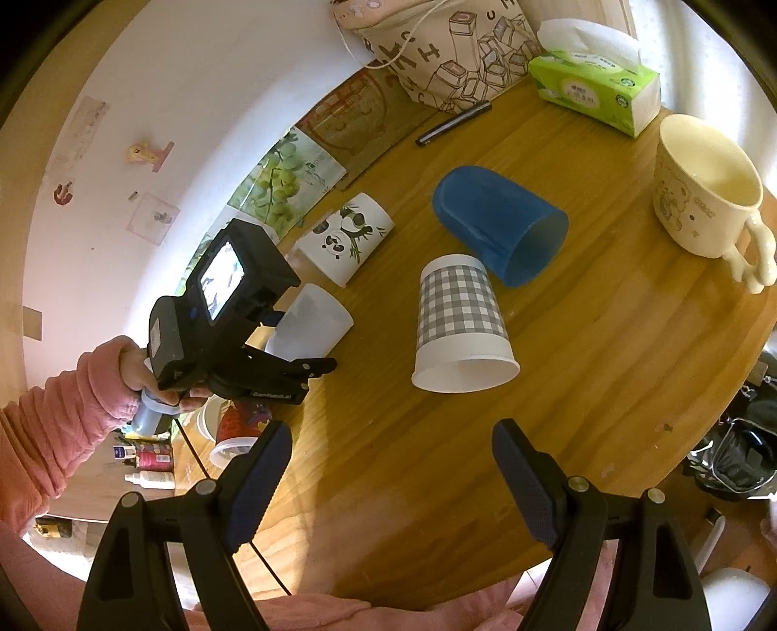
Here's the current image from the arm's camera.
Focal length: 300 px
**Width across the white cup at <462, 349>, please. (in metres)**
0.056 m

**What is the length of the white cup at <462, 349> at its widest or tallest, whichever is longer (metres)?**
0.100 m

